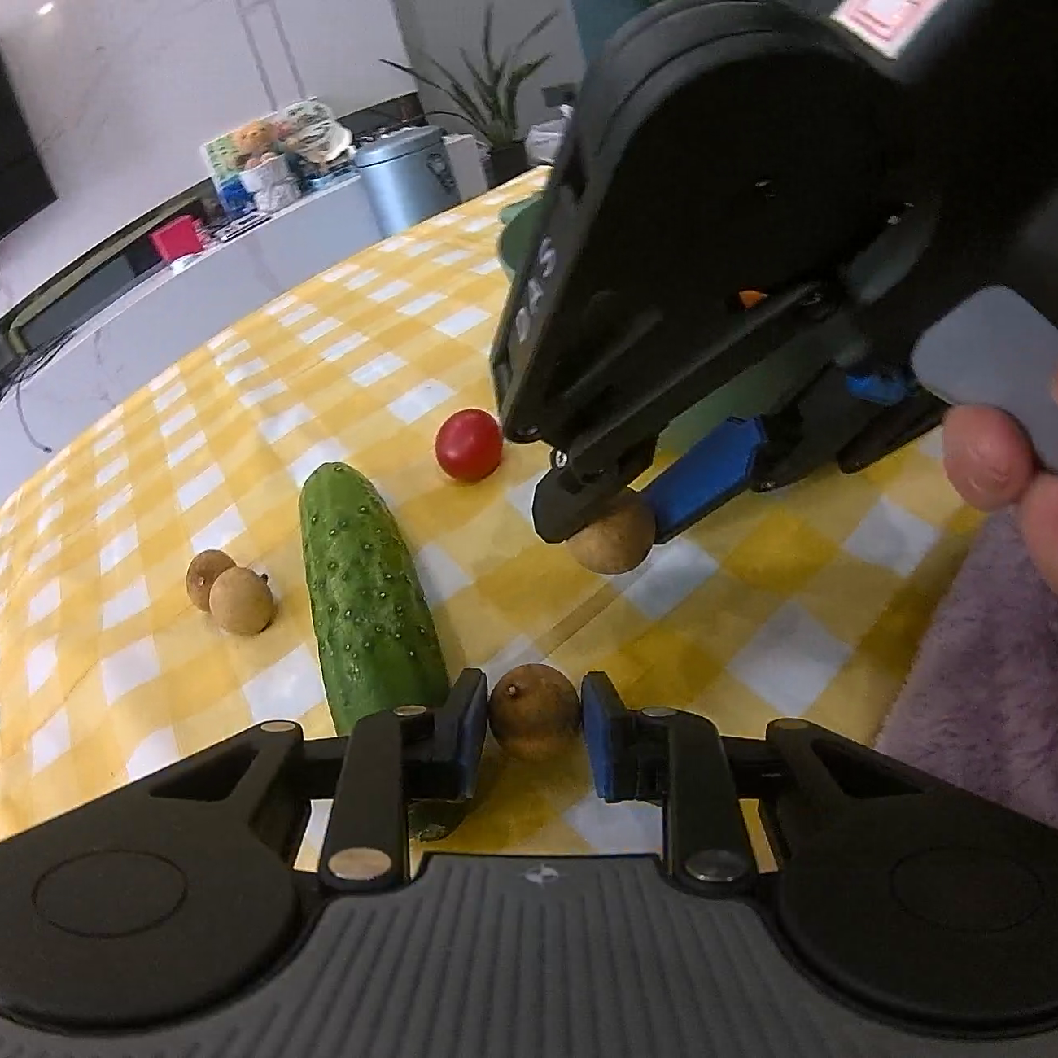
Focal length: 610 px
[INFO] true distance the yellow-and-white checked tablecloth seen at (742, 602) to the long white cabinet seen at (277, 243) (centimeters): 164.7
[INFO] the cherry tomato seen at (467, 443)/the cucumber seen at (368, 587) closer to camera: cucumber
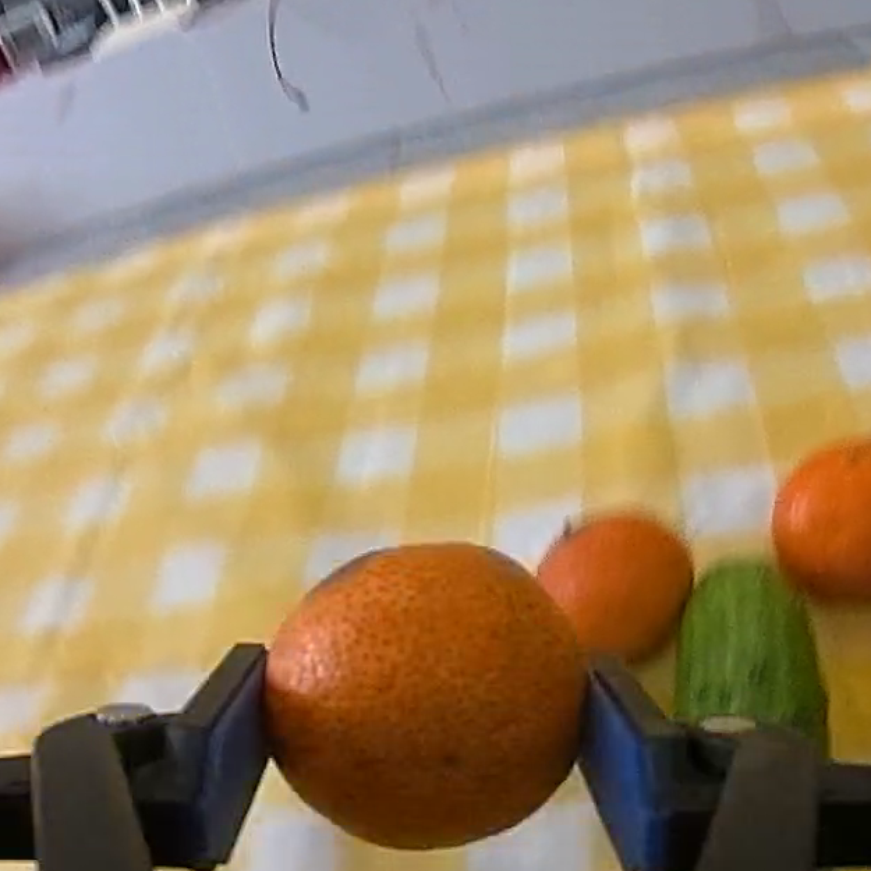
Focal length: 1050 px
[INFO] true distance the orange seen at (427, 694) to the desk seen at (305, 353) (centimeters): 35.2
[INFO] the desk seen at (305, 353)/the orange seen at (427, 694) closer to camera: orange
